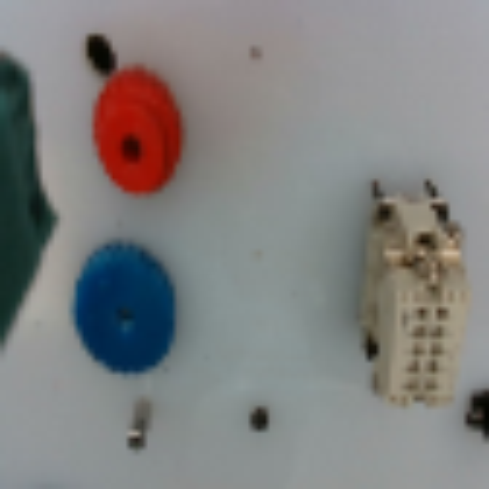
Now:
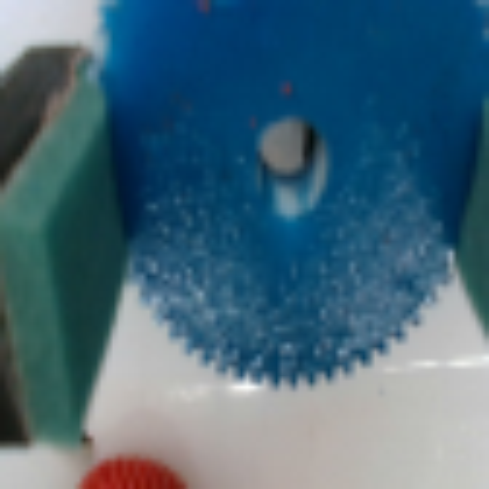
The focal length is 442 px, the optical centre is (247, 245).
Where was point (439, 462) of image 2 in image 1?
out of view
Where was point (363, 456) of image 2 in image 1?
out of view
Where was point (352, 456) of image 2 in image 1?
out of view
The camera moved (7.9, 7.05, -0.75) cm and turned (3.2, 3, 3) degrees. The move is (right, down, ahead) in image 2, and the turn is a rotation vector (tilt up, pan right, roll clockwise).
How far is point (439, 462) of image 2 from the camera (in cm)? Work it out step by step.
Same point in image 1: out of view, so can't triangulate
Depth: about 37.7 cm
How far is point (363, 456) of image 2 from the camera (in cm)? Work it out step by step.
Same point in image 1: out of view, so can't triangulate
Depth: about 36.8 cm
